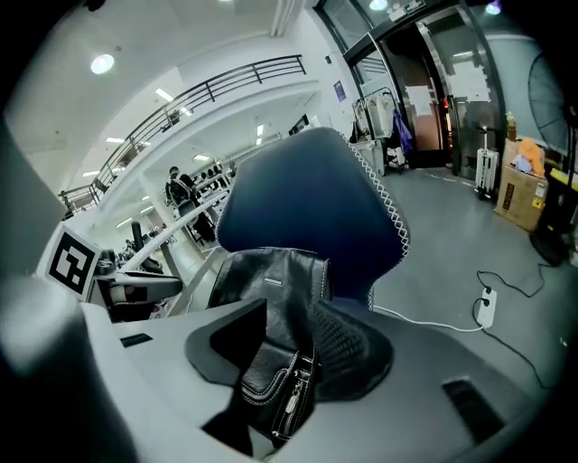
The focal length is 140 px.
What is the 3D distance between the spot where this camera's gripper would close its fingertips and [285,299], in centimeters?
11.8

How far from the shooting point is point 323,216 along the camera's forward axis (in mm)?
239

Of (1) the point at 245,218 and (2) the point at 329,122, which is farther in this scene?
(2) the point at 329,122

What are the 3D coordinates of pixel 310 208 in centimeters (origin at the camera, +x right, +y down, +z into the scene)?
(3.9, -4.5, 25.0)

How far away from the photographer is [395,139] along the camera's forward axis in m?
1.83

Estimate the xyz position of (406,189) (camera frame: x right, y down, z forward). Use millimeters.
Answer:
(1627, -601, 1502)

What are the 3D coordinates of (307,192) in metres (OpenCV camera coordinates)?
(0.033, -0.074, 0.243)

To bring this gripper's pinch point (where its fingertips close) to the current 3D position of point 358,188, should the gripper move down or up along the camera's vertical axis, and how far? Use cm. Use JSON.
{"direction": "up", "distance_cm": 11.8}

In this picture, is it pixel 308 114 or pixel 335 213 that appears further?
pixel 308 114

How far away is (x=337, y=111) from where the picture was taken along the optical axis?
8.814 feet

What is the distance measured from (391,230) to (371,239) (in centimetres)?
3.8

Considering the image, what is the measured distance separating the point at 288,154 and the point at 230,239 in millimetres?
281

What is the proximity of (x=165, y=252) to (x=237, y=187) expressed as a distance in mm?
596

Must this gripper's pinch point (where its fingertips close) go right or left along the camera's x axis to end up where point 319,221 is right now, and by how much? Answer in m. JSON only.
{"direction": "right", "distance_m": 0.062}

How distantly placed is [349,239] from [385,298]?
70.7cm

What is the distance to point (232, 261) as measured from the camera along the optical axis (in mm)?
267

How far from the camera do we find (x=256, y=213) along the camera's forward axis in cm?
32.6

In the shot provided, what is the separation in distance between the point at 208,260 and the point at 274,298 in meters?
0.76

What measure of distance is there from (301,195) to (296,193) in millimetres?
10

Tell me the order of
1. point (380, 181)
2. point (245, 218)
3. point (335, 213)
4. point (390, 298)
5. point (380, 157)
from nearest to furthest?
point (380, 181)
point (335, 213)
point (245, 218)
point (390, 298)
point (380, 157)

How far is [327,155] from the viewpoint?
0.675 ft

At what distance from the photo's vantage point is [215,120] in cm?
252.6

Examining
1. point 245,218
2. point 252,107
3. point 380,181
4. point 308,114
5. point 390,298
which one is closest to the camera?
point 380,181

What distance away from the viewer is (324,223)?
0.24 metres

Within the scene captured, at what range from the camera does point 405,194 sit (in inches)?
56.02

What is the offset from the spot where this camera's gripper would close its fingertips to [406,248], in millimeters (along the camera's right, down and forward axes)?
(162, -33, 41)
